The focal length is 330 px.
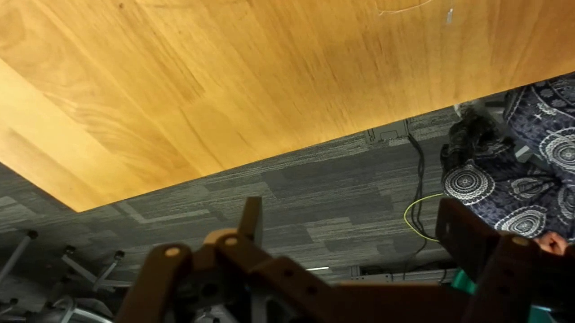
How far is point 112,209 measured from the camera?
202.4 centimetres

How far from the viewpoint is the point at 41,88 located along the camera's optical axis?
31.5 cm

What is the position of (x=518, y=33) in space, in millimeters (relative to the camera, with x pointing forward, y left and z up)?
(237, -165, 93)

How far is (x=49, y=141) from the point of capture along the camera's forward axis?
37.3cm

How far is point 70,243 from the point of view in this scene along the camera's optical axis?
2.407 m

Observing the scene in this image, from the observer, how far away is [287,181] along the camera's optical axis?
1.659m

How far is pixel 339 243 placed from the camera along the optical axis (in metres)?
2.020

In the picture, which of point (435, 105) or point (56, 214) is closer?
point (435, 105)

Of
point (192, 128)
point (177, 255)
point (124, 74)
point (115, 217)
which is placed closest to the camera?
point (177, 255)

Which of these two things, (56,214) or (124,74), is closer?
(124,74)

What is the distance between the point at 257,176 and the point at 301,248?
706 mm

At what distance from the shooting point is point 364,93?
11.25 inches

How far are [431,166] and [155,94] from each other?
55.52 inches

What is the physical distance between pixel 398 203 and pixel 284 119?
1503mm

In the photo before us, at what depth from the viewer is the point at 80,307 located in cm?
241.7

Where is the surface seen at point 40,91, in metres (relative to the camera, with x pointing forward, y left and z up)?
(0.318, 0.240, 0.069)

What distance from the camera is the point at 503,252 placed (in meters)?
0.108

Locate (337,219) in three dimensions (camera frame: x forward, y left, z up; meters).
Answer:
(1.841, -0.270, -0.313)

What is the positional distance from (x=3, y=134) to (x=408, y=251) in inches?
80.72

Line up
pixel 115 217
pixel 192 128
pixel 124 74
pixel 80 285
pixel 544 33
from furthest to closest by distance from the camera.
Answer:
1. pixel 80 285
2. pixel 115 217
3. pixel 192 128
4. pixel 124 74
5. pixel 544 33

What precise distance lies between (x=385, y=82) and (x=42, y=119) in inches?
13.69

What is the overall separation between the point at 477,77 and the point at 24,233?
2.988 metres

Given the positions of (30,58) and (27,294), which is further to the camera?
(27,294)
